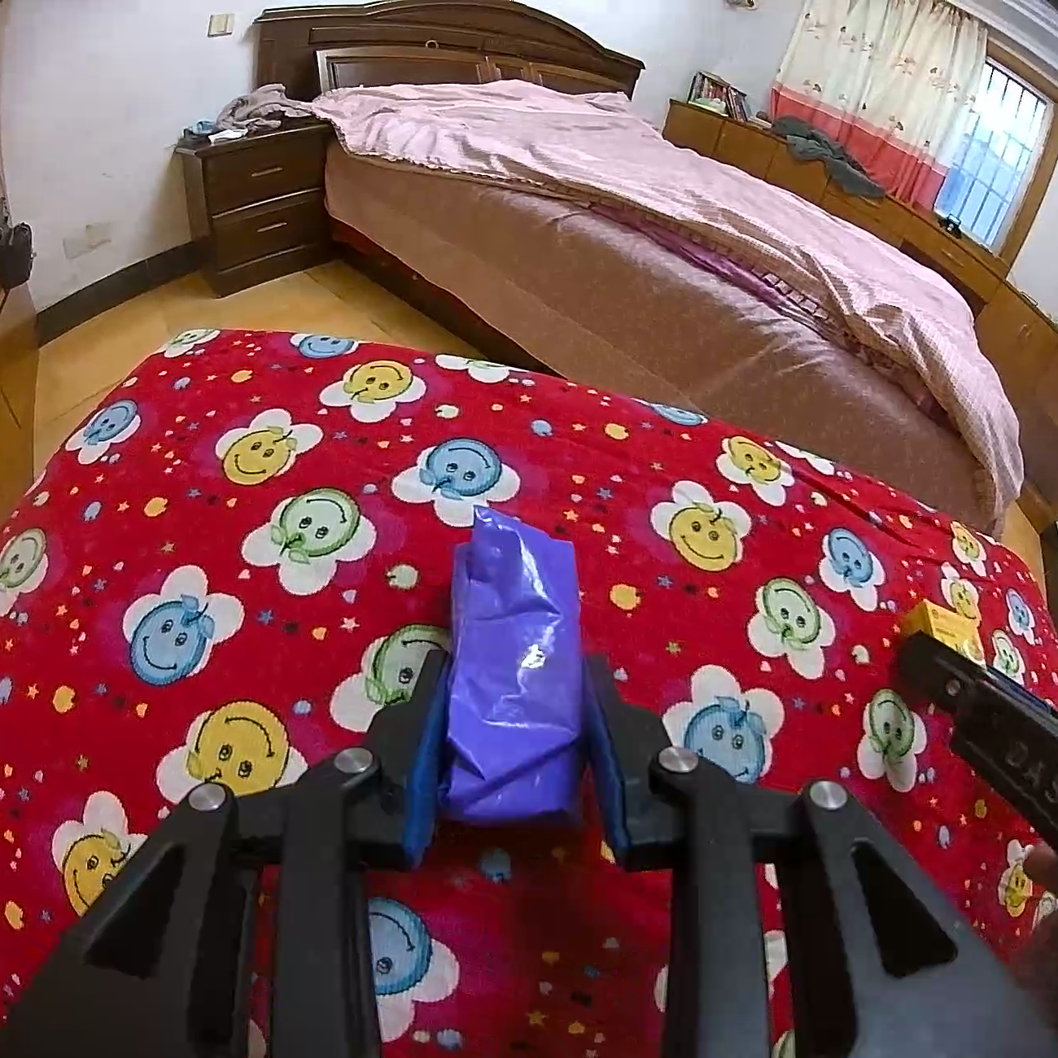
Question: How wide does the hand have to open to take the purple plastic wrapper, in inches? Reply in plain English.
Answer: The purple plastic wrapper measures 1.1 inches across.

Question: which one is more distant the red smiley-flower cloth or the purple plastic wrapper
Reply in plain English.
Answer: From the camera's viewpoint, the farther of the red smiley-flower cloth and the purple plastic wrapper is the red smiley-flower cloth.

